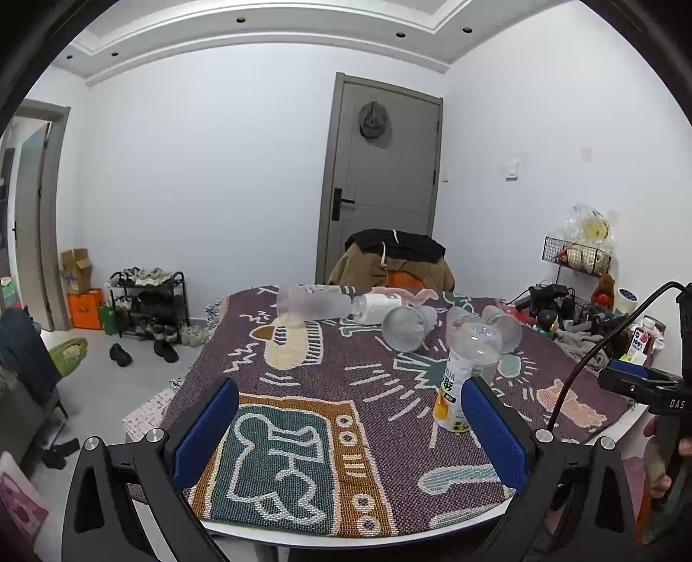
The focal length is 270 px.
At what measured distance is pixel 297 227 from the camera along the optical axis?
6.031 feet

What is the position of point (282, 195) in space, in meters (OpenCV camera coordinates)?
(-0.466, -0.740, 1.735)

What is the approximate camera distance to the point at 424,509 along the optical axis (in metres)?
0.19

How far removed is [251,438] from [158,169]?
209.5 centimetres

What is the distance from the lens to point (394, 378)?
40.4cm

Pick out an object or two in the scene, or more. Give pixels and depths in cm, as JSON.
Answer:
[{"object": "yellow label", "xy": [465, 372], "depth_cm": 26.9}]

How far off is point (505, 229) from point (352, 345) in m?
1.20

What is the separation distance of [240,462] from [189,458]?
20.8 cm

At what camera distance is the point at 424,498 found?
200 millimetres

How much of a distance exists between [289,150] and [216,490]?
192.9 centimetres

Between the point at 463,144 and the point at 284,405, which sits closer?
the point at 284,405

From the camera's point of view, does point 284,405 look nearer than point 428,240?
Yes

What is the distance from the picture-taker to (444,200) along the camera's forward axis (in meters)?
1.83

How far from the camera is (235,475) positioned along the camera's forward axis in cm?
20.3

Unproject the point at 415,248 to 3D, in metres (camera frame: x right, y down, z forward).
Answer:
(0.340, -0.263, 1.305)

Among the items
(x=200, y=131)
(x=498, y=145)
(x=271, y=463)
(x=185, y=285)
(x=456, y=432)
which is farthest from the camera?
(x=185, y=285)

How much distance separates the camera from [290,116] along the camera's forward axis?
1.54 m

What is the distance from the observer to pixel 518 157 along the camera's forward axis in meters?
1.04
